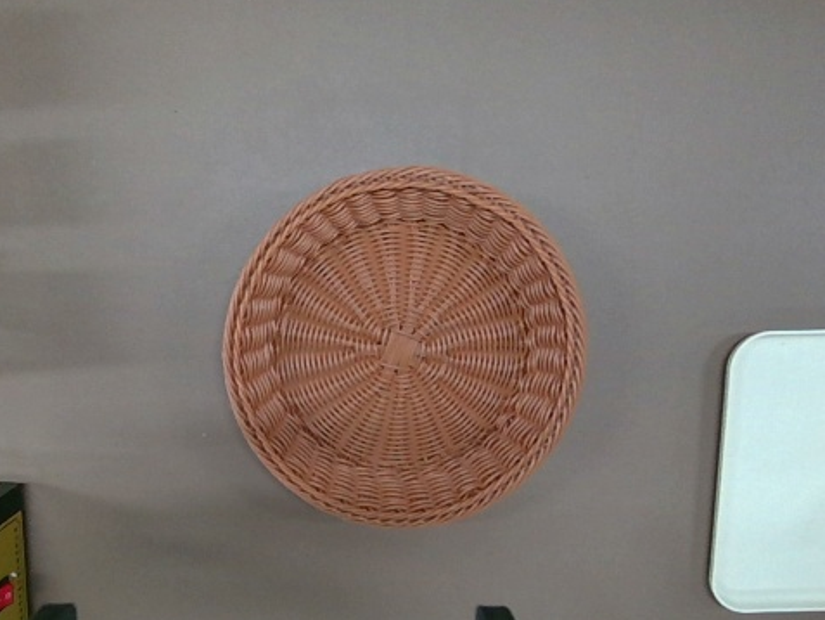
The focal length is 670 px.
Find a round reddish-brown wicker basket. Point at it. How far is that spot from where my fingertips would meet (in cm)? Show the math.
Where the fingertips would meet: pixel (281, 615), depth ≈ 16.3 cm
Round reddish-brown wicker basket: pixel (405, 338), depth ≈ 58.0 cm
Forward = object depth − fingertip depth = 58.0 − 16.3 = 41.7 cm
Right of the fingertips ≈ 7.6 cm
Down from the fingertips ≈ -10.6 cm
Straight-line distance = √(forward² + right² + down²) = √(41.7² + 7.6² + (-10.6)²) = 43.7 cm
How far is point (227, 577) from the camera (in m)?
0.639
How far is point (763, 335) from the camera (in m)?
0.584
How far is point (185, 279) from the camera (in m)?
0.588
